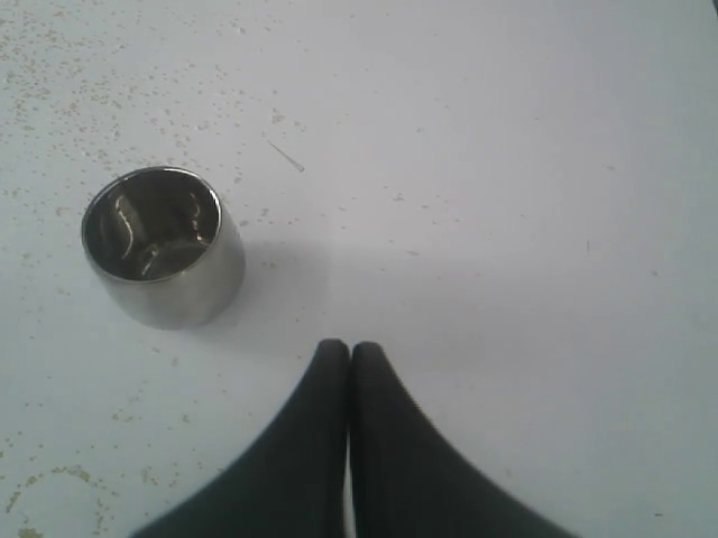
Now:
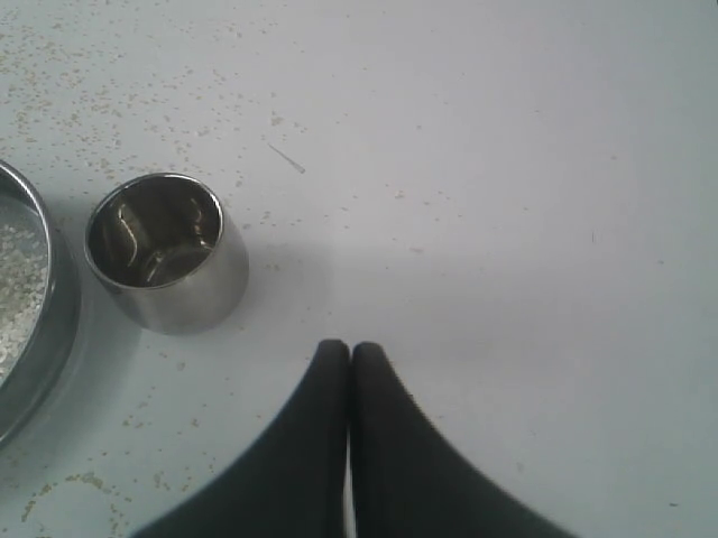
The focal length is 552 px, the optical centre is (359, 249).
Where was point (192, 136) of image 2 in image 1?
[192, 130]
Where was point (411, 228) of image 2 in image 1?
[408, 230]
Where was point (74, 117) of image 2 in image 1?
[73, 106]
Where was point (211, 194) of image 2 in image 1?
[210, 190]
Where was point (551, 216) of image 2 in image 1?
[548, 224]
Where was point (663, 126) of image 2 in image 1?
[662, 138]
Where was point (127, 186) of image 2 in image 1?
[126, 178]
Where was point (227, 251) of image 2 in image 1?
[224, 247]
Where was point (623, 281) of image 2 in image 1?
[617, 292]
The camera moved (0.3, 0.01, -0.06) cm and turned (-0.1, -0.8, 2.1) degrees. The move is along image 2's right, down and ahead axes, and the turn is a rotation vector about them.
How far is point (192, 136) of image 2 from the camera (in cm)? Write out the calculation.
In image 1: (192, 130)
Lens distortion: small
With the camera's turn undone = (192, 130) rotated by (0.1, 0.8, -2.1) degrees = (196, 136)
Shift in x = 196 − 192 = 4 px, too small to triangulate
Depth ≈ 43.8 cm
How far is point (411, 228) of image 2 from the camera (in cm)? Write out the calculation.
In image 1: (408, 230)
Lens distortion: small
With the camera's turn undone = (408, 230) rotated by (0.1, 0.8, -2.1) degrees = (415, 227)
Shift in x = 415 − 411 = 4 px, too small to triangulate
Depth ≈ 38.8 cm
